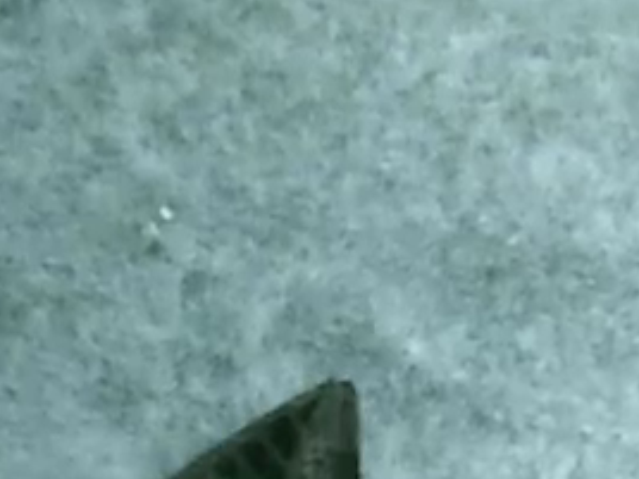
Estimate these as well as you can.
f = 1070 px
The depth at the spot at pixel x=56, y=308 is 136 millimeters.
The distance from the spot at pixel x=180, y=284 to the spot at pixel x=535, y=215 is 45 millimeters.
The z-distance from the camera to the spot at pixel x=535, y=215 is 135 millimeters.
The distance from the camera to the spot at pixel x=180, y=284 is 135 millimeters.
The spot at pixel x=439, y=339 and the spot at pixel x=387, y=67 sit about 35 millimeters from each other.
The spot at pixel x=513, y=463 appears at a camera distance of 135 millimeters.
